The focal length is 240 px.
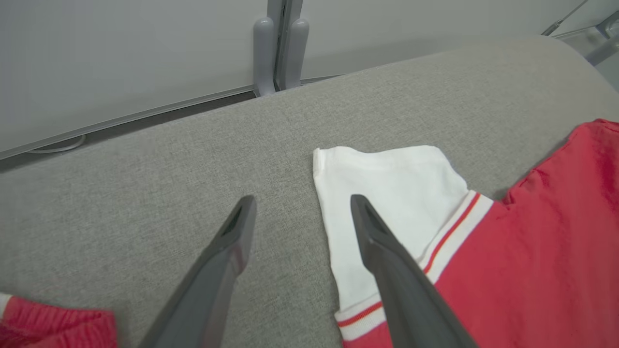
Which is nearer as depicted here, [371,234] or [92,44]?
[371,234]

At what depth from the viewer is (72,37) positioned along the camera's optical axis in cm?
30.0

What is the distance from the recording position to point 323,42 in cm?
53.8

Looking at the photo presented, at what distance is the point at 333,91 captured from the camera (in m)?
0.239

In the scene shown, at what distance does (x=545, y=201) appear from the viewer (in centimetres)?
22.2

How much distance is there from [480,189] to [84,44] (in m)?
0.543

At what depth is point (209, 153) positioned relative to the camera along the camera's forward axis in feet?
0.593

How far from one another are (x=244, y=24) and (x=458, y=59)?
1.192 ft

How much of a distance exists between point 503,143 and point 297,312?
0.974 ft

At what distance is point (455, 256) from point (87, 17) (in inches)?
20.04

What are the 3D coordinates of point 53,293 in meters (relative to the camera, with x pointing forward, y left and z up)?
(0.124, 0.146, -0.062)

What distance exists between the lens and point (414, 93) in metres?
0.268

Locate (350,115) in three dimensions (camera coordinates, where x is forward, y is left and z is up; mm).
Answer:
(229, -40, 68)

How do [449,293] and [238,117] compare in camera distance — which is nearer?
[449,293]

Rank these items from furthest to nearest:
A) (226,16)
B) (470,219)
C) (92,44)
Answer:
1. (226,16)
2. (92,44)
3. (470,219)

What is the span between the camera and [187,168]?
0.172m

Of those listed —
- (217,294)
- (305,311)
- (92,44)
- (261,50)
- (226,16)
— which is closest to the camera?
(217,294)

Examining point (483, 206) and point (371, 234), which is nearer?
point (371, 234)

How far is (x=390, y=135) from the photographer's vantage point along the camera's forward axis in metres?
0.229

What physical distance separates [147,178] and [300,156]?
113 mm

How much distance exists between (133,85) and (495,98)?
1.919 ft

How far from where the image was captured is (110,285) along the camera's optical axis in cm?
13.2

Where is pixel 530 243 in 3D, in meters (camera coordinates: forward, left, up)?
(0.196, -0.191, -0.051)
